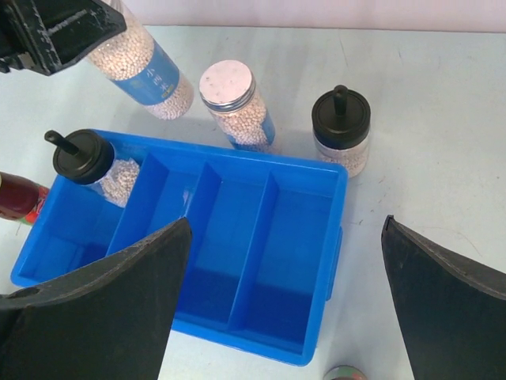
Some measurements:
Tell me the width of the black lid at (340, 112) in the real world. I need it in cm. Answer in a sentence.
My estimate is 6.4 cm.
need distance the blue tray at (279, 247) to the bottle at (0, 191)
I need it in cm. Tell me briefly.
Around 31.8 cm, point to point.
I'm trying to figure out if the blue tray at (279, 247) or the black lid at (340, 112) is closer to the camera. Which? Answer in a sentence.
The black lid sits closer.
